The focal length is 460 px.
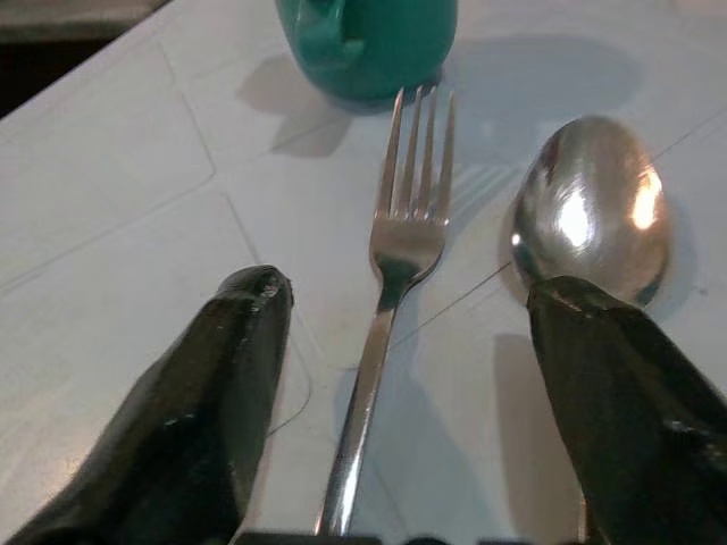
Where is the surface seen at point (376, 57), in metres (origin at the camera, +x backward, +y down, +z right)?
(-0.168, -0.076, 0.005)

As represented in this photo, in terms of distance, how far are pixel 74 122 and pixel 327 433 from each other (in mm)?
205

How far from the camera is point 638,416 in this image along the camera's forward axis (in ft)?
0.220

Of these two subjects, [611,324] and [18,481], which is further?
[18,481]

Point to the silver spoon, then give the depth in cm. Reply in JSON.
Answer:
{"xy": [587, 216], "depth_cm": 11.8}

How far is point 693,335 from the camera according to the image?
0.391 feet

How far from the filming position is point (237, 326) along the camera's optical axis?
73mm

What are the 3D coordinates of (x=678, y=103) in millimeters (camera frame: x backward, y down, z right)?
(-178, -63, 122)

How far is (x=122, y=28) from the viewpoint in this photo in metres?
0.288

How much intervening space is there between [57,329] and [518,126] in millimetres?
176

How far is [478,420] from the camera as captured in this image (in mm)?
108

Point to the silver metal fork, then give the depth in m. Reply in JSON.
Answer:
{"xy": [386, 274], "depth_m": 0.132}

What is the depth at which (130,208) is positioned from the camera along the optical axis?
6.87 inches

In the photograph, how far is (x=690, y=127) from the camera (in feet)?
0.553

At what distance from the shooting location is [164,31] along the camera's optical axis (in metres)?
0.273

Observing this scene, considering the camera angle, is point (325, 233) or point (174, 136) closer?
point (325, 233)

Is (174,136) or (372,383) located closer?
(372,383)

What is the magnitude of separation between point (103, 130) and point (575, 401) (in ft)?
0.735

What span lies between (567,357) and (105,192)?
0.178 m
